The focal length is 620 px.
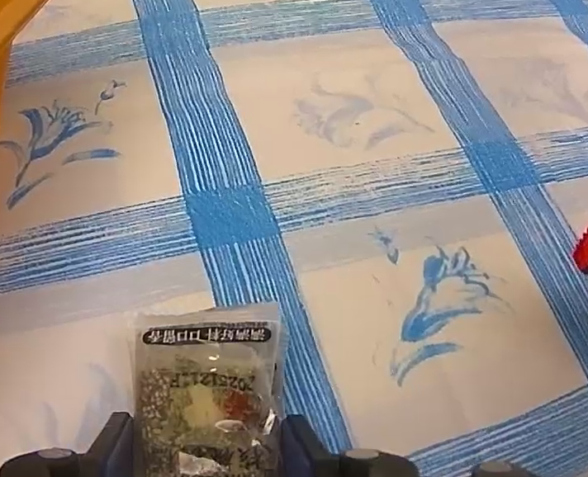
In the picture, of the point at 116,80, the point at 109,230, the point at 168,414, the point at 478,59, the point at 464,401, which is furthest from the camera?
the point at 478,59

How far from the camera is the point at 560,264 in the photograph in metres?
0.22

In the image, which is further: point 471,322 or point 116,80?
point 116,80

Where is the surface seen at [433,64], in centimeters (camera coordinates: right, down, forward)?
(6.8, -8.3, 28.2)

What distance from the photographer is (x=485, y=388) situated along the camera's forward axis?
19.0cm

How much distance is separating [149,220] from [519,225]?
141 millimetres

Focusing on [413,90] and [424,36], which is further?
[424,36]

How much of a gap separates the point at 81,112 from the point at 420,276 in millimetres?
150

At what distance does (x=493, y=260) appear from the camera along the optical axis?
0.22 m

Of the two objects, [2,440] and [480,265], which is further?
[480,265]

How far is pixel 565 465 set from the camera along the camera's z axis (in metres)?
0.18

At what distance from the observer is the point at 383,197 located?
231mm

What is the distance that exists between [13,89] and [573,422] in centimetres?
25.9

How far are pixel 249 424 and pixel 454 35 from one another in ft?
0.77

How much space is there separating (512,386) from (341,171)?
102mm

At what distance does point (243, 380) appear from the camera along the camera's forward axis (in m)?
0.15

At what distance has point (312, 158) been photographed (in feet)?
0.78

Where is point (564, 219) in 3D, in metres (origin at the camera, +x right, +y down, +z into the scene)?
(0.112, -0.009, 0.236)

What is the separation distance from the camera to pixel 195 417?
0.483 feet

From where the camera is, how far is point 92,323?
7.45 inches

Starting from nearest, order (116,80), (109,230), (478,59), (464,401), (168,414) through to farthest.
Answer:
(168,414), (464,401), (109,230), (116,80), (478,59)

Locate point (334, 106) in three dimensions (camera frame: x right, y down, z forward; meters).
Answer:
(0.018, -0.056, 0.257)

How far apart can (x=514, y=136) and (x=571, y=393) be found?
119mm
